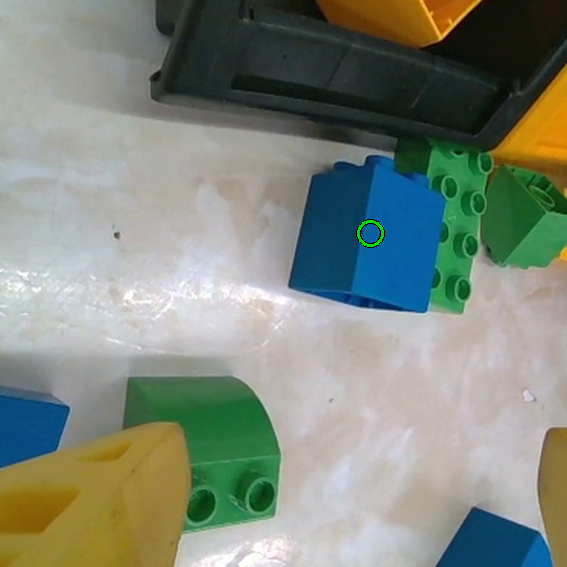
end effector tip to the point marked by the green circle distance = 8.6 centimeters
